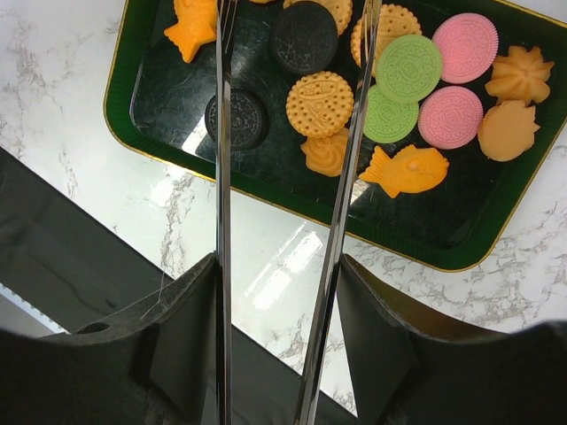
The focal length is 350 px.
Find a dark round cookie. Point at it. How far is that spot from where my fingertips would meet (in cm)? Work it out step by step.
Where the fingertips would meet: at (277, 261), depth: about 14.9 cm
Dark round cookie: at (304, 37), depth: about 23.2 cm
Forward = object depth - fingertip depth = 23.2 - 14.9 = 8.3 cm
Right of the fingertips: about 1.7 cm
Down from the fingertips: about -13.9 cm
Straight-line distance = sqrt(forward^2 + right^2 + down^2) = sqrt(8.3^2 + 1.7^2 + (-13.9)^2) = 16.3 cm
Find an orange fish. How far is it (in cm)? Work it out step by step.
Pixel: (416, 170)
Edges: (362, 172), (446, 170)
Size in pixels = sqrt((446 - 362)^2 + (172 - 170)^2) = 84 px
Physical size: about 6.0 cm
Distance from the camera = focal length * physical size / size in pixels = 350 * 6.0 / 84 = 25.0 cm
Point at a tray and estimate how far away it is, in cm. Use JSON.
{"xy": [446, 227], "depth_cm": 27.7}
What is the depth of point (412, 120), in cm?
25.1
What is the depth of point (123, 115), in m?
0.276
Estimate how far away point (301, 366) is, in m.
0.326
